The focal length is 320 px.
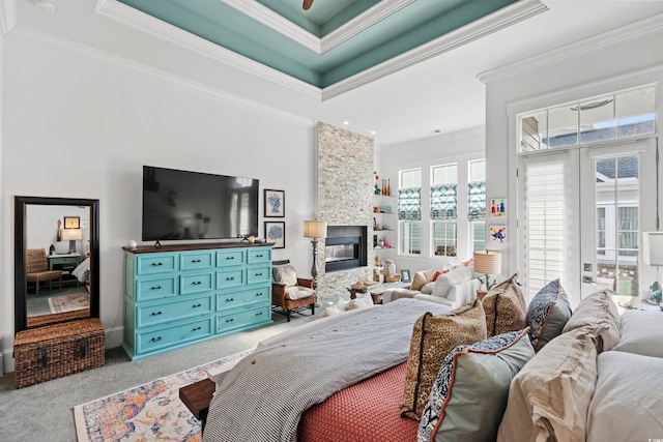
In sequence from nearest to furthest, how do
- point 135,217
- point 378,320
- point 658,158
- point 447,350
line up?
point 447,350 < point 378,320 < point 658,158 < point 135,217

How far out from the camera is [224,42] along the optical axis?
338cm

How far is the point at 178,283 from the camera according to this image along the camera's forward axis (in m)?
3.48

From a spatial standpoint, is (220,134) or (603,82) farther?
(220,134)

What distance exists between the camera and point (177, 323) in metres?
3.50

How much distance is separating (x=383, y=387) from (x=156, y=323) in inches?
112

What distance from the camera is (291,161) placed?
5.38m

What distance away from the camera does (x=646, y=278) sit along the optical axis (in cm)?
283

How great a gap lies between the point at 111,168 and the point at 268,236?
225 cm

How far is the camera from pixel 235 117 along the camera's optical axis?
4.59 metres

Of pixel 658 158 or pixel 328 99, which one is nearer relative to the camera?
pixel 658 158

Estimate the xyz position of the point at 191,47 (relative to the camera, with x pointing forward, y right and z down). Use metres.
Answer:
(3.18, -1.40, -1.73)

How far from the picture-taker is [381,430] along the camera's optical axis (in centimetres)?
112

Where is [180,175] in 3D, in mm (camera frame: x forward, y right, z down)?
(3742, -1765, -534)

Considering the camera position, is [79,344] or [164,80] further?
[164,80]

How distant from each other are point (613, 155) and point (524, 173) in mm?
754

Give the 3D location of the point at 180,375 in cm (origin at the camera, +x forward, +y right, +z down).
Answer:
(288, -136, 139)

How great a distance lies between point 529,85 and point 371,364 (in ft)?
11.7

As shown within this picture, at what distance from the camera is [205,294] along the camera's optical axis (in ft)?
12.2

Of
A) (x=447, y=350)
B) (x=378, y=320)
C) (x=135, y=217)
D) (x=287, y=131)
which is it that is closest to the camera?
(x=447, y=350)

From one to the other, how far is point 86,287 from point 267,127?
315cm

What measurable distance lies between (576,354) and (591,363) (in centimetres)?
5

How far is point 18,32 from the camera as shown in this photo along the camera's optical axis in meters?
2.91
